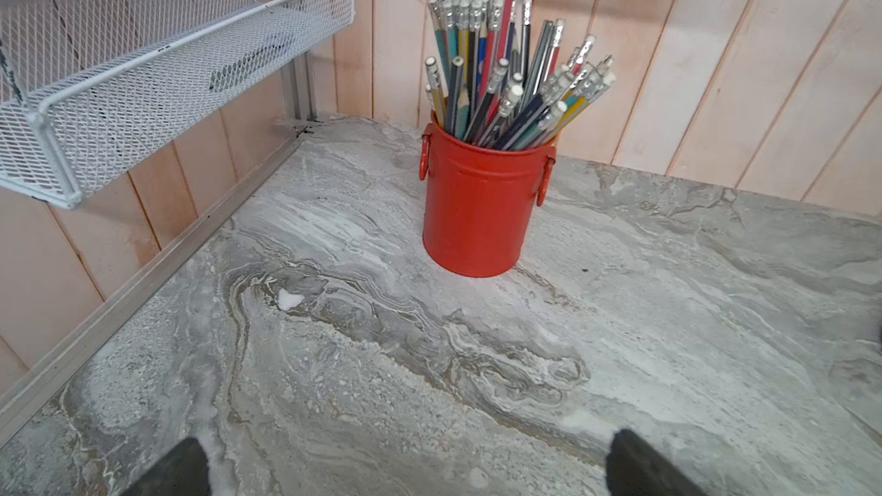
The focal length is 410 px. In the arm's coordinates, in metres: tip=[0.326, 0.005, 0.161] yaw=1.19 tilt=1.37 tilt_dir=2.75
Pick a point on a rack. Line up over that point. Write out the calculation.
Rack: at (52, 19)
Spot straight below the gripper: below the image
Offset right in the image ≈ -0.226 m
Offset up in the image ≈ 0.245 m
Image right, in the arm's axes = (cos(yaw), sin(yaw)) = (cos(1.19), sin(1.19)) = (0.372, 0.928)
Image up, in the arm's axes = (-sin(yaw), cos(yaw)) = (-0.928, 0.372)
Move = offset right · image right + offset up · image up = -0.226 · (0.372, 0.928) + 0.245 · (-0.928, 0.372) = (-0.311, -0.119) m
New position = tip + move = (0.326, 0.005) + (-0.311, -0.119) = (0.015, -0.114) m
Length of the move = √((-0.311)² + (-0.119)²) = 0.333 m
Lined up before the move (within 0.02 m)? 0.333 ≥ 0.02, so no
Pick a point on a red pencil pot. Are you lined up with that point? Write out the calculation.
Red pencil pot: at (484, 188)
Spot straight below the gripper: below the image
Offset right in the image ≈ 0.062 m
Offset up in the image ≈ 0.203 m
Image right, in the arm's axes = (cos(yaw), sin(yaw)) = (cos(1.19), sin(1.19)) = (0.372, 0.928)
Image up, in the arm's axes = (-sin(yaw), cos(yaw)) = (-0.928, 0.372)
Move = offset right · image right + offset up · image up = 0.062 · (0.372, 0.928) + 0.203 · (-0.928, 0.372) = (-0.165, 0.133) m
New position = tip + move = (0.326, 0.005) + (-0.165, 0.133) = (0.161, 0.138) m
Length of the move = √((-0.165)² + 0.133²) = 0.212 m
Lined up (within 0.02 m)? 0.212 ≥ 0.02, so no
